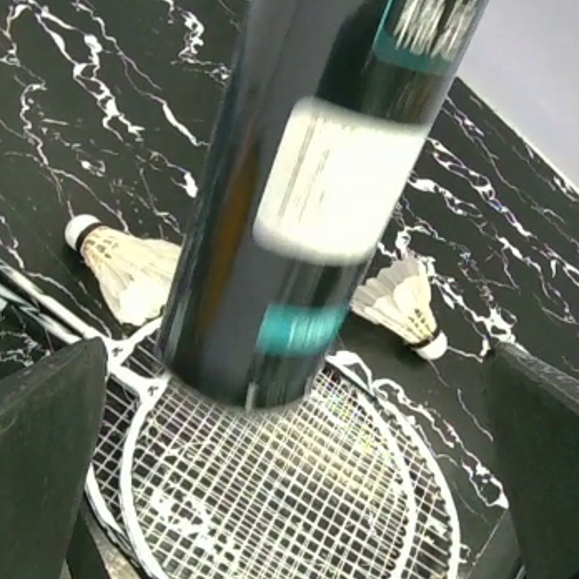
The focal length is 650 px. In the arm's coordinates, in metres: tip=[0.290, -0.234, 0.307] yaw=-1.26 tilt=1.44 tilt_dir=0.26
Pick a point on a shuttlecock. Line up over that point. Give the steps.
Shuttlecock: at (391, 298)
Going straight down, the gripper lands at: (104, 555)
Offset right in the picture ~ 0.184 m
Offset up in the picture ~ 0.196 m
Picture right, in the arm's axes = (cos(yaw), sin(yaw)) = (cos(-1.26), sin(-1.26)) = (0.306, -0.952)
Picture up, in the arm's axes = (-sin(yaw), cos(yaw)) = (0.952, 0.306)
Move = offset right * picture right + offset up * picture up = 0.184 * (0.306, -0.952) + 0.196 * (0.952, 0.306) = (0.243, -0.115) m
Target = tip + move = (0.290, -0.234) + (0.243, -0.115) = (0.533, -0.349) m
Length of the move = sqrt(0.243**2 + (-0.115)**2) = 0.269 m
Lined up before the move (within 0.02 m)? 0.269 >= 0.02, so no
